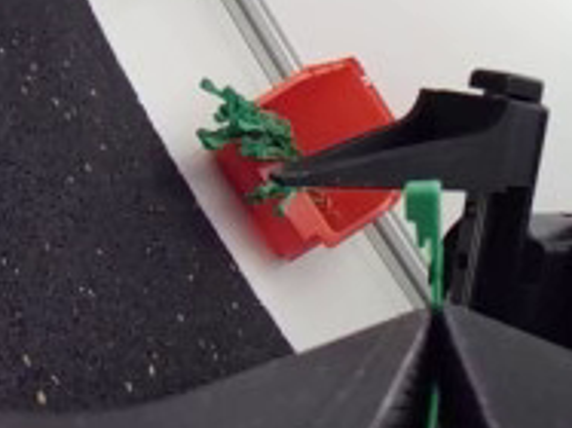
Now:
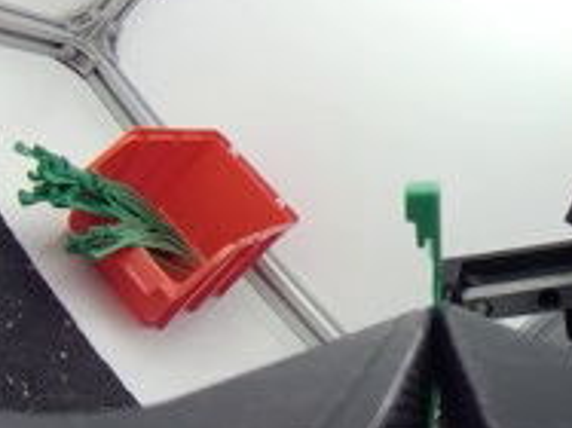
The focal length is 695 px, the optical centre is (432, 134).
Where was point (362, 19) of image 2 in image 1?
out of view
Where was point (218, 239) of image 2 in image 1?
hidden
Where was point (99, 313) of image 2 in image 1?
[246, 247]
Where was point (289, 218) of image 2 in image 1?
hidden
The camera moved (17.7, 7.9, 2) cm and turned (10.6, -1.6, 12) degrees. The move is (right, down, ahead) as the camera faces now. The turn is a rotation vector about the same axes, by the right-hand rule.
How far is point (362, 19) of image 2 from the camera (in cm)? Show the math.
In image 1: out of view, so can't triangulate
Estimated depth ≈ 86.9 cm
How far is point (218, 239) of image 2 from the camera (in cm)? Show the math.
In image 1: hidden, so can't triangulate
Estimated depth ≈ 74.4 cm
